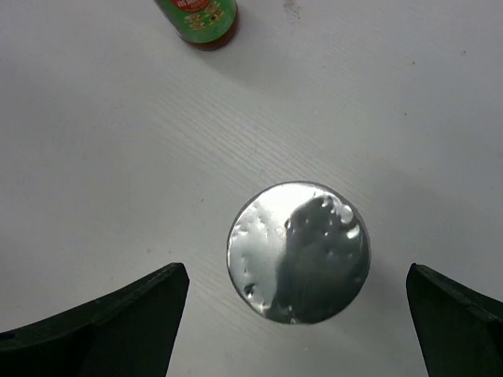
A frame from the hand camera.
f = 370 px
The distance separating the silver-topped white-blue cylinder at column 298, row 252 from the fingertips is 1.2 cm.
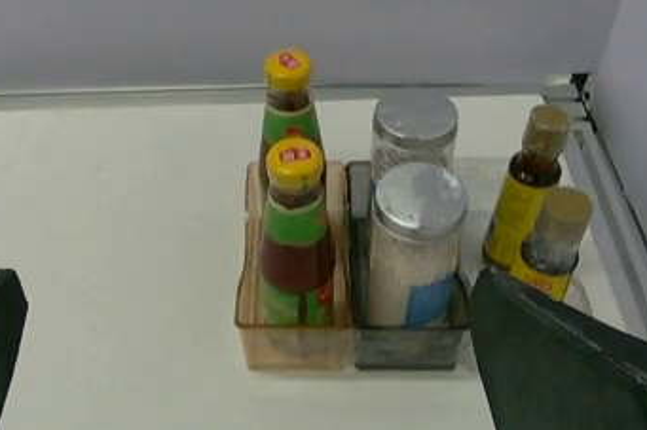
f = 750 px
The distance separating the shorter yellow-labelled bottle at column 556, row 247 from the fingertips is 36.1 cm.
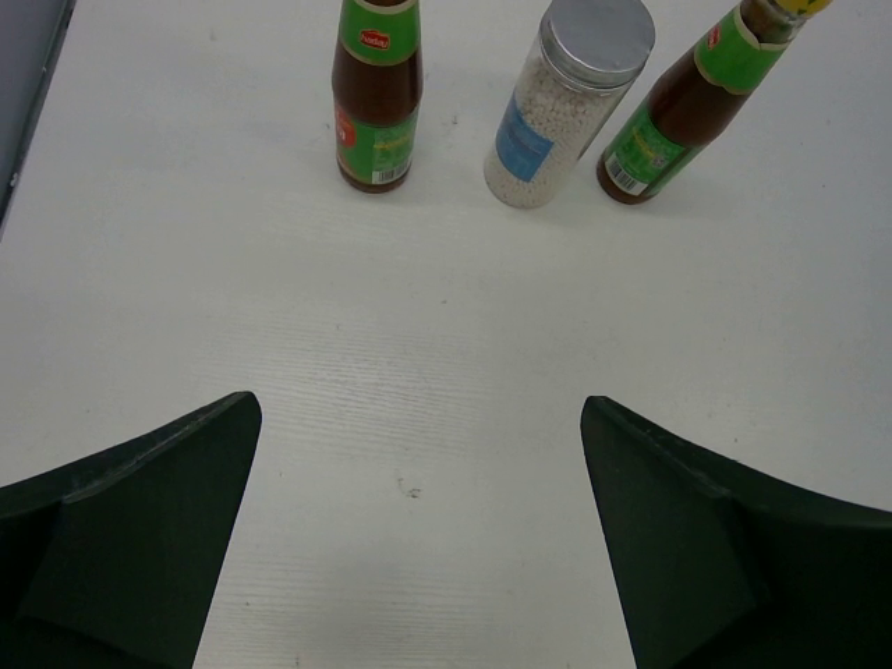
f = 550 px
The distance separating the silver-topped white-blue cylinder at column 565, row 105 from the fingertips is 21.3 cm.
